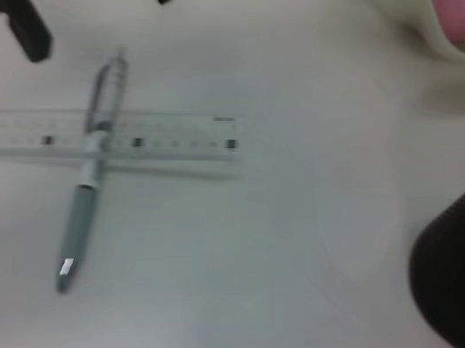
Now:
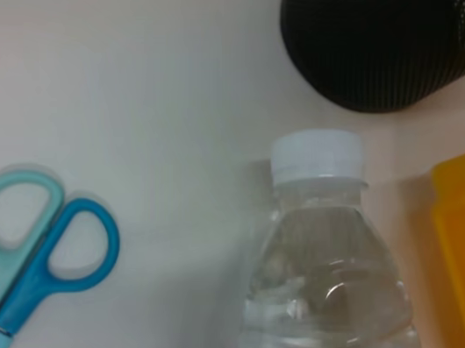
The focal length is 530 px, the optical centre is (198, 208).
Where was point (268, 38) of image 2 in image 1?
[402, 303]
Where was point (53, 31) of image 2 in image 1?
[228, 321]
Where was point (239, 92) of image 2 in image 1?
out of view
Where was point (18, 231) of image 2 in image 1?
out of view
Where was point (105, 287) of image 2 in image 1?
out of view
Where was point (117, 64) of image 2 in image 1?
[280, 343]
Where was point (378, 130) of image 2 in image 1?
out of view
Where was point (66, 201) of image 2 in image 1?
out of view
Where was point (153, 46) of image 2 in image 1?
[307, 323]
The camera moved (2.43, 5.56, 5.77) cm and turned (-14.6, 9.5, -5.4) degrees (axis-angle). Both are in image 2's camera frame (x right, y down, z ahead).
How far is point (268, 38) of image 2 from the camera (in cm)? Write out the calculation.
In image 1: (402, 303)
Lens distortion: small
Without the rotation = (402, 303) rotated by (14.6, -9.5, 5.4) degrees = (301, 179)
Disparity in y = 179 − 38 = 141 px
Pixels from centre = 179 − 208 = -29 px
Depth = (focal length × move down − pixels from centre × move ahead) ÷ disparity = (530 × 5.56 − (-29) × 5.77) ÷ 141 = (2946.8 − (-167.33)) ÷ 141 = 3114.13 ÷ 141 = 22.1 cm
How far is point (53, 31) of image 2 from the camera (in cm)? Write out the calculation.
In image 1: (228, 321)
Lens distortion: small
Without the rotation = (228, 321) rotated by (14.6, -9.5, 5.4) degrees = (136, 183)
Disparity in y = 183 − 31 = 152 px
Pixels from centre = 183 − 208 = -25 px
Depth = (focal length × move down − pixels from centre × move ahead) ÷ disparity = (530 × 5.56 − (-25) × 5.77) ÷ 152 = (2946.8 − (-144.25)) ÷ 152 = 3091.05 ÷ 152 = 20.3 cm
